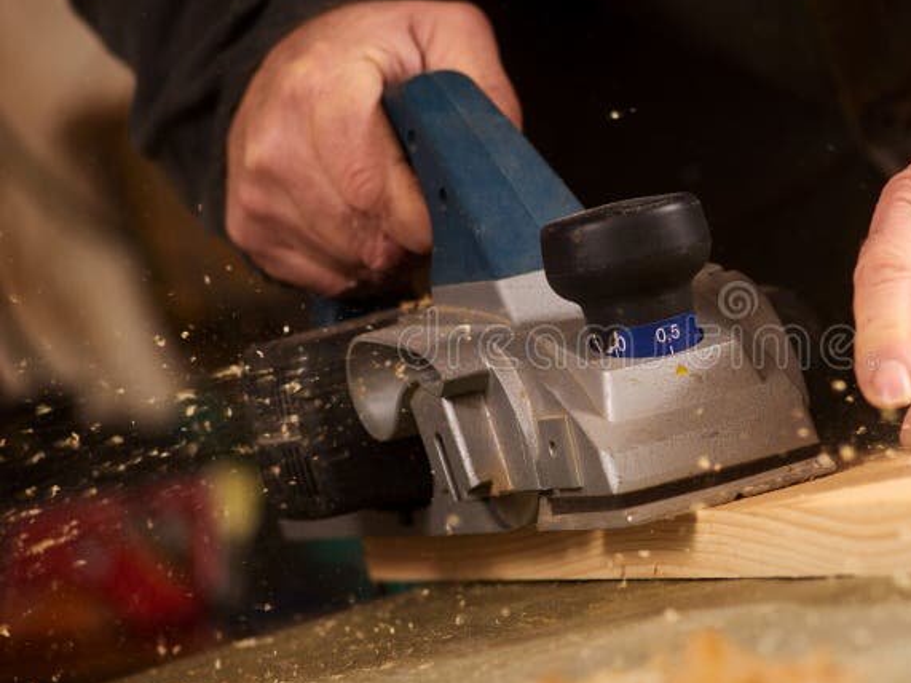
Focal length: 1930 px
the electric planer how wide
15.6 centimeters
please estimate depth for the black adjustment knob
62.1 centimeters
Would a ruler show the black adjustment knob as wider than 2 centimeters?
yep
